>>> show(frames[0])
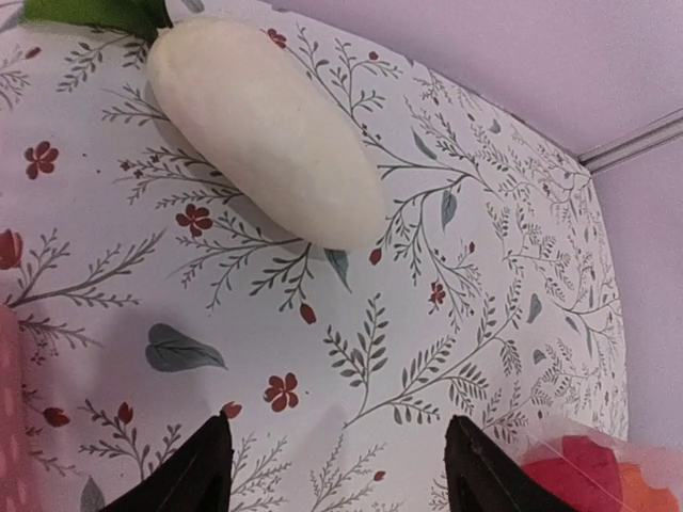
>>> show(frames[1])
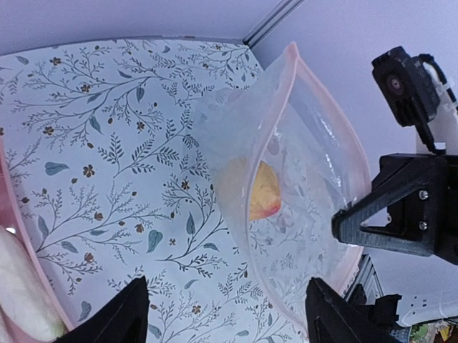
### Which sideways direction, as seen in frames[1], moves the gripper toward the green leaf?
left

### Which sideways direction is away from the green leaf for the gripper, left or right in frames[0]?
right

